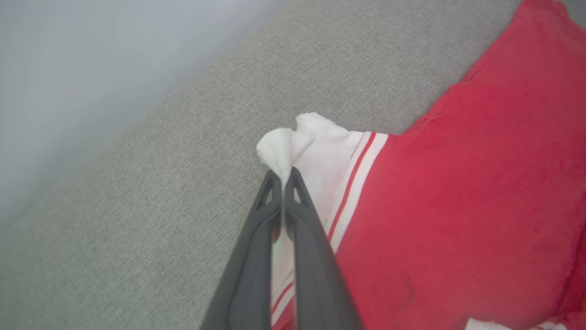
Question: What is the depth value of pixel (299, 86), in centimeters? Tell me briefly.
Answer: I'd say 23.5 centimeters.

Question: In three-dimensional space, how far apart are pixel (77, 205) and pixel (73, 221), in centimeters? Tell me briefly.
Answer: Approximately 1.6 centimeters.

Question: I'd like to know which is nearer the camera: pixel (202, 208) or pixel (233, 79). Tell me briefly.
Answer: It's pixel (202, 208).

